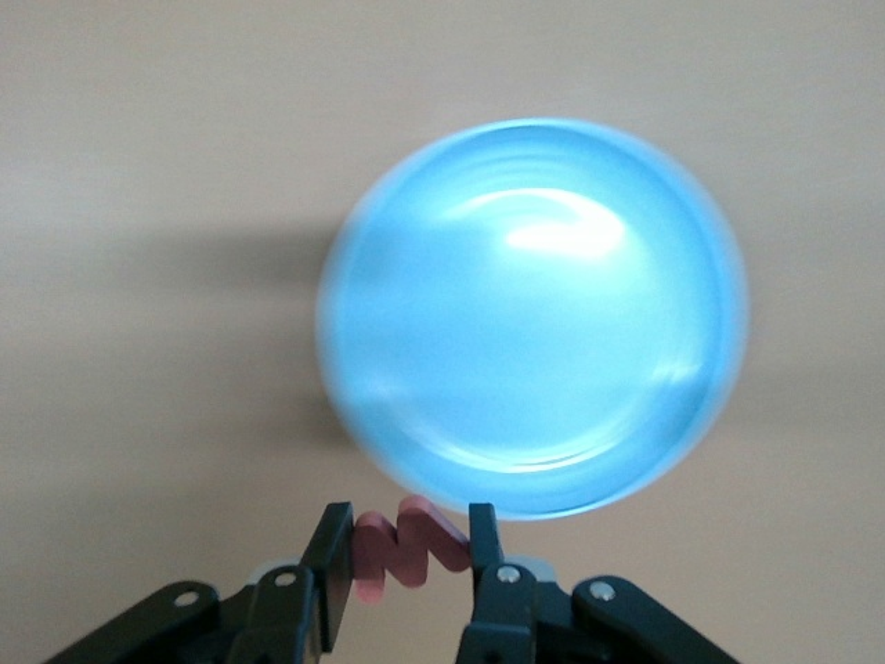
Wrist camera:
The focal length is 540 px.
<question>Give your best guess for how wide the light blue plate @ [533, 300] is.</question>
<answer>Just about 22.5 centimeters.</answer>
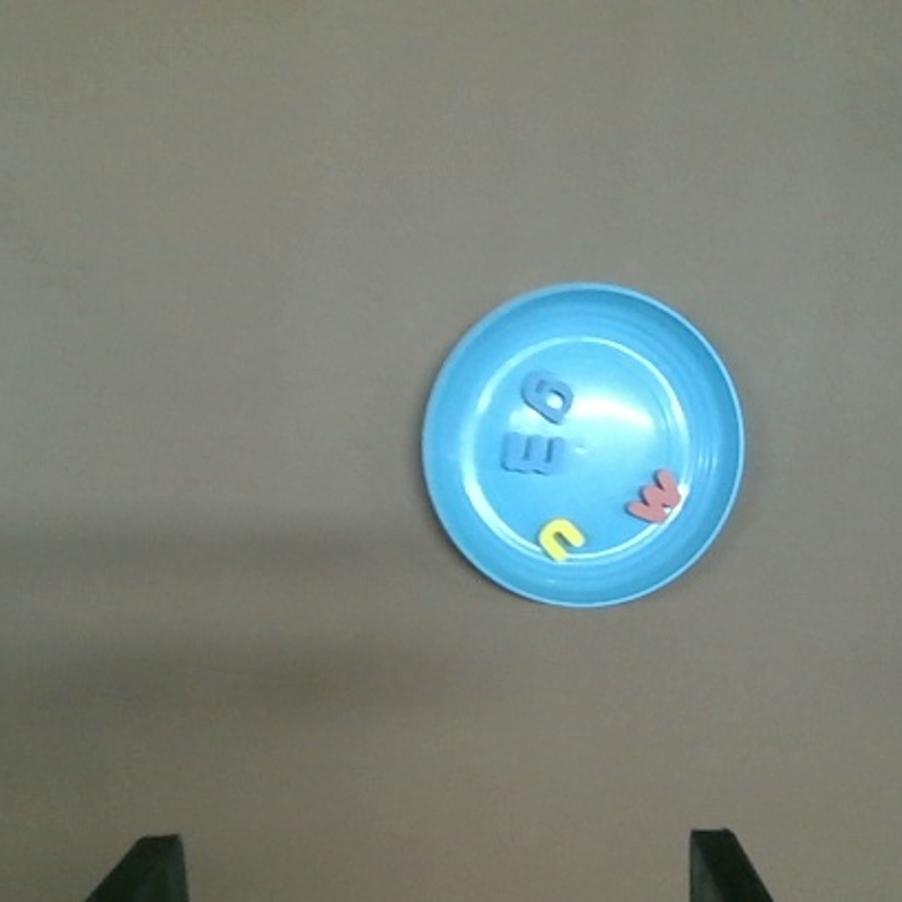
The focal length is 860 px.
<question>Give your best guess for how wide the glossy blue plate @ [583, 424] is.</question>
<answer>Just about 19.7 centimeters.</answer>
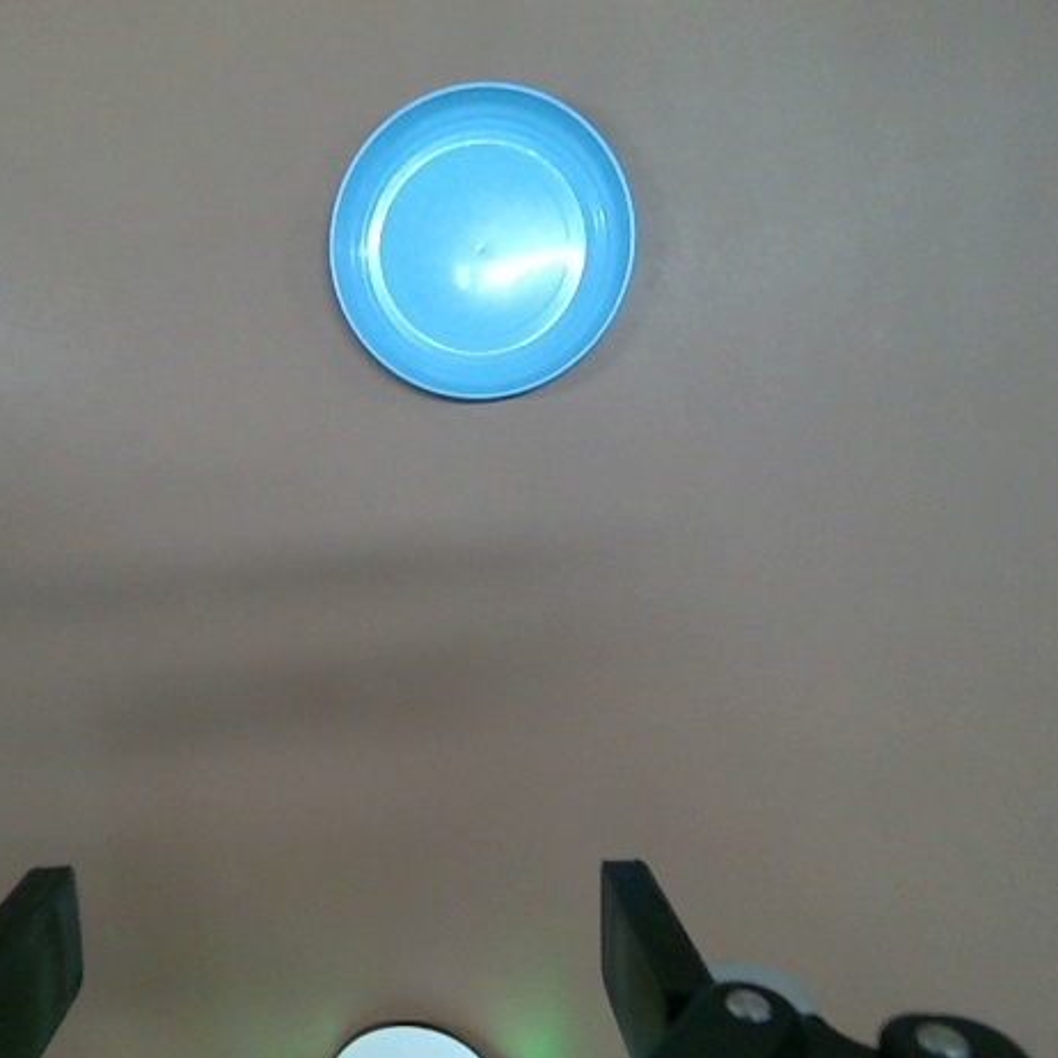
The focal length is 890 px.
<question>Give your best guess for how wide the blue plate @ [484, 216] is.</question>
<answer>Just about 19.5 centimeters.</answer>
